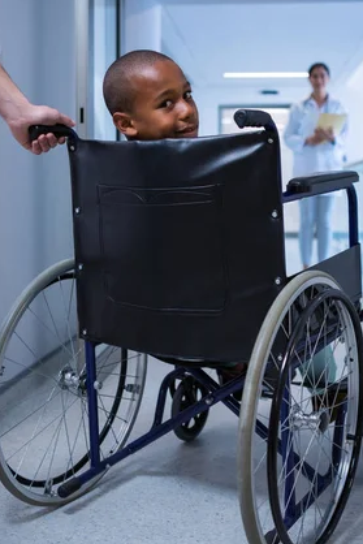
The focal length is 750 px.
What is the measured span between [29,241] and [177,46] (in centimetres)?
607

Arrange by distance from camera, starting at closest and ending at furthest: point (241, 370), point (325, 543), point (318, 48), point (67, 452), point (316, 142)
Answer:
point (325, 543)
point (241, 370)
point (67, 452)
point (316, 142)
point (318, 48)

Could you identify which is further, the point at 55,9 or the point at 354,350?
the point at 55,9

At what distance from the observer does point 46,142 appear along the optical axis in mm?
1218

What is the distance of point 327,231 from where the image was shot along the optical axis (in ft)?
14.6

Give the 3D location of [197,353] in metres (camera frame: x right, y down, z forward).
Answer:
(0.03, 0.13, 1.21)

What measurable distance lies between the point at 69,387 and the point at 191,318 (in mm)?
369

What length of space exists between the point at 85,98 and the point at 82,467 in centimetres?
104

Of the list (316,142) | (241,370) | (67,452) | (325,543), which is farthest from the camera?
(316,142)

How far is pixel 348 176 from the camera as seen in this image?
1.40 meters

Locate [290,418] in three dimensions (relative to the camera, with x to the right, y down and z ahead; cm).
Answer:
(17, 23, 117)

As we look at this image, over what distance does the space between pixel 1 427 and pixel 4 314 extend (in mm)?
322

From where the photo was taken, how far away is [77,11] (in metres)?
2.09

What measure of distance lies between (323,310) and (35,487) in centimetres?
66

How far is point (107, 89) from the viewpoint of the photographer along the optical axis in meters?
1.39

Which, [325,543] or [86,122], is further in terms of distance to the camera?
[86,122]

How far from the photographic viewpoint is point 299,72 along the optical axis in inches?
398

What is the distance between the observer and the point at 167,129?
4.46 ft

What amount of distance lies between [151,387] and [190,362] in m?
1.02

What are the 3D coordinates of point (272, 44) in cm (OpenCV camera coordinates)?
(102, -255, 826)

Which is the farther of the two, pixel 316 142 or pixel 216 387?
pixel 316 142

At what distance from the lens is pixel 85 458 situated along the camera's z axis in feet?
5.00

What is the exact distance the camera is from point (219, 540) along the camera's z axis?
51.3 inches
